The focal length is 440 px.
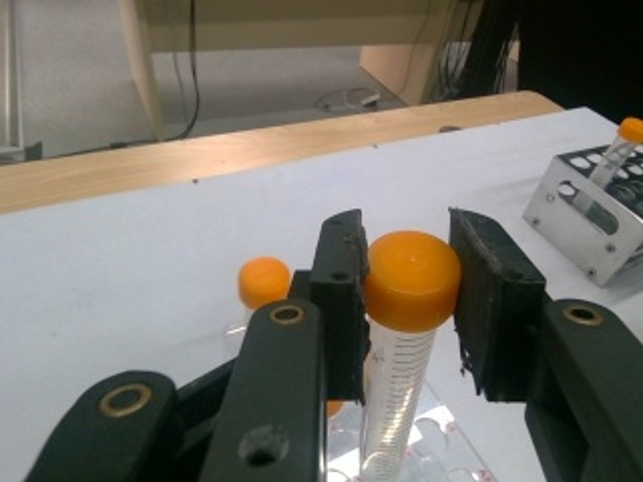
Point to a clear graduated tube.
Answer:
[412,274]

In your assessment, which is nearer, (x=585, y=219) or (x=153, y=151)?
(x=585, y=219)

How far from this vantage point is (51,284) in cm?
31.4

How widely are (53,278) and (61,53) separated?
2267 mm

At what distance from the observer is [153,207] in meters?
0.379

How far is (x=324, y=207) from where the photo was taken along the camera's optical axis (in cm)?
40.2

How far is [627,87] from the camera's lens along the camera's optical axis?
111.1 cm

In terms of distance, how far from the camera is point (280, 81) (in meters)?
2.148

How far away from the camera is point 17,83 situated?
188.4cm

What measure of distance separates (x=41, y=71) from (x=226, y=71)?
76.9cm

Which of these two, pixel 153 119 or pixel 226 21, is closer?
pixel 226 21

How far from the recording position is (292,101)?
6.599ft

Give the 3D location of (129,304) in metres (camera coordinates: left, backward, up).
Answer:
(0.129, -0.307, -0.043)

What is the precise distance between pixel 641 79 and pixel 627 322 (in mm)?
1060

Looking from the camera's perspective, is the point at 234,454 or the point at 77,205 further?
the point at 77,205

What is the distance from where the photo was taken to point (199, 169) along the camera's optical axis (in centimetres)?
45.9

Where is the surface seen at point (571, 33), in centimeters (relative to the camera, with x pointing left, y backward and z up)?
(-75.1, -123.9, 62.5)

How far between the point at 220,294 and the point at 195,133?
1537 mm
